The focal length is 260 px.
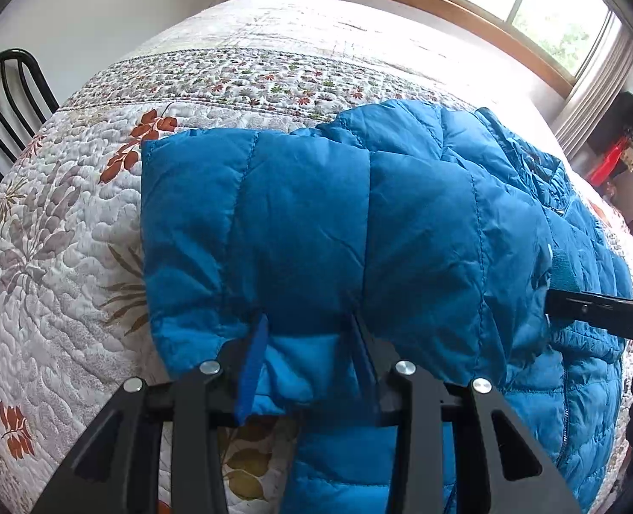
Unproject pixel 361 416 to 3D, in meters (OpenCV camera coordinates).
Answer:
(0.021, 0.074, 0.104)

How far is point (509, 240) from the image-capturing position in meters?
0.114

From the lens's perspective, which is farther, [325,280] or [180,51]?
[180,51]

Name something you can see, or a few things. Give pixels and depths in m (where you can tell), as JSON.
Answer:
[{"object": "window", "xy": [520, 9]}, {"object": "blue puffer jacket", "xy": [349, 231], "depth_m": 0.116}, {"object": "flowered quilt", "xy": [71, 253]}]

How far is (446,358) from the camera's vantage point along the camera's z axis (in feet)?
0.350

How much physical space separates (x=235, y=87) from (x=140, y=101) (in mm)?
123

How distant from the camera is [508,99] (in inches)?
15.05

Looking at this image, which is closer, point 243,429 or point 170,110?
point 243,429

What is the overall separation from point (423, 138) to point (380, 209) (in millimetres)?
122

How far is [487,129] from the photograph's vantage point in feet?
0.748

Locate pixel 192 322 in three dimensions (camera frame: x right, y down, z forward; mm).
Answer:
(-57, 30, 109)

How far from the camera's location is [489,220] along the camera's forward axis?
0.116 m

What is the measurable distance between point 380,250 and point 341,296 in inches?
1.07

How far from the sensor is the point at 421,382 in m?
0.067

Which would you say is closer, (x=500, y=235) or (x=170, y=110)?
(x=500, y=235)

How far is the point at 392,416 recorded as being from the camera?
0.062 metres

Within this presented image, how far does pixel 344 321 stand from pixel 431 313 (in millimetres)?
41

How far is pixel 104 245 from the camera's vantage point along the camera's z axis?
0.488ft
